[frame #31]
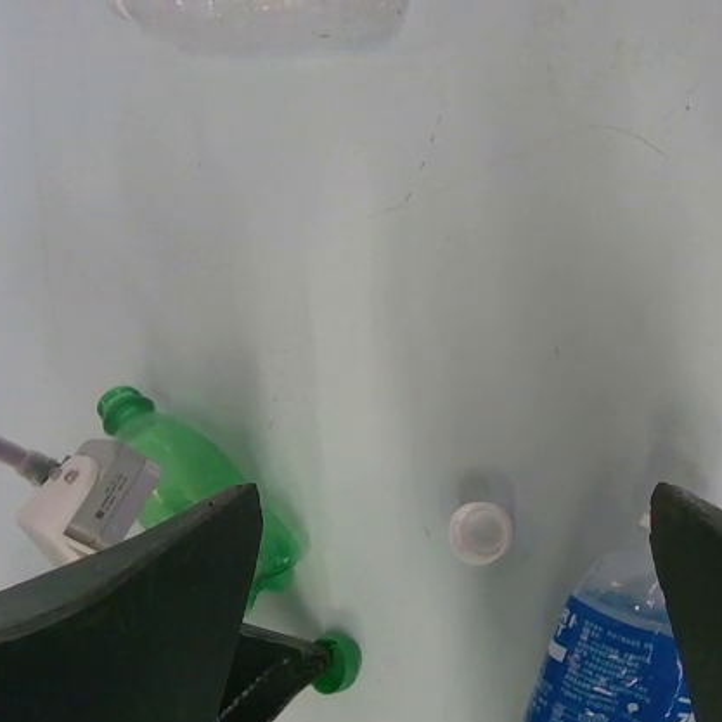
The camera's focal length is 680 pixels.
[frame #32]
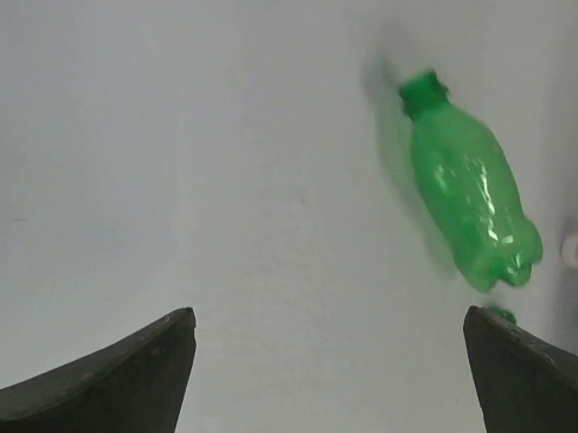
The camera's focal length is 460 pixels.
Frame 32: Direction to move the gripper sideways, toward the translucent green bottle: right.
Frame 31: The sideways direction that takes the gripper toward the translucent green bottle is left.
